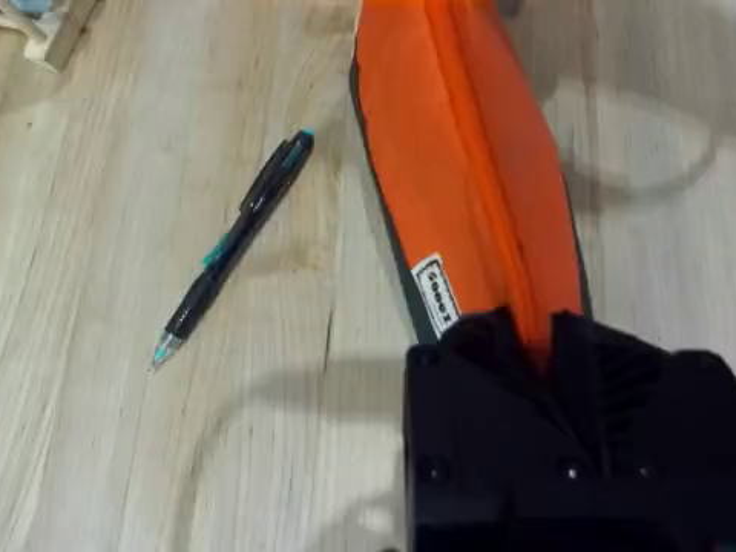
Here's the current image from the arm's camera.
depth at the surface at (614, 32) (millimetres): 307
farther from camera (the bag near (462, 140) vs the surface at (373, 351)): surface at (373, 351)
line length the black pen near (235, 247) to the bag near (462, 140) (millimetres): 150
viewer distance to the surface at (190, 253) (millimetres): 306
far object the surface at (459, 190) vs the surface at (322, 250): surface at (322, 250)
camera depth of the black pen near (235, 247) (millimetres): 298
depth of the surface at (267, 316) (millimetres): 289
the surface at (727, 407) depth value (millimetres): 126
